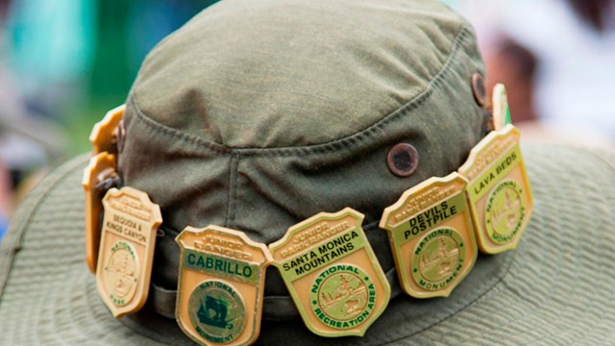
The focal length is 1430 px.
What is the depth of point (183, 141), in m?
0.663
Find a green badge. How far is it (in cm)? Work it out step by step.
Pixel: (332, 273)
Endpoints: (307, 219), (360, 334)
Size in pixels = sqrt((360 - 307)**2 + (334 - 219)**2) = 127 px
Real size ~ 5.8 cm
Depth = focal length * real size / size in pixels = 1430 * 5.8 / 127 = 65.3 cm
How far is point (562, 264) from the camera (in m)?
0.737
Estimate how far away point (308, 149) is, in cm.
64.4
